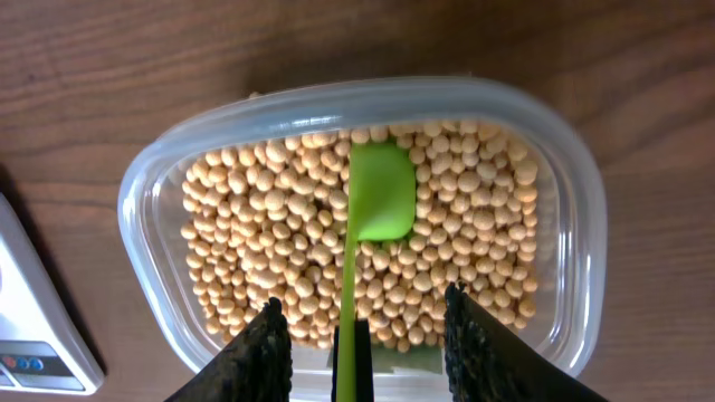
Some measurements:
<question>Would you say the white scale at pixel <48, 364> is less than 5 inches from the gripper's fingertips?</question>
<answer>no</answer>
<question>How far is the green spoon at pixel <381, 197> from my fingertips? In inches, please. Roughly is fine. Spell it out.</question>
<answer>two inches</answer>
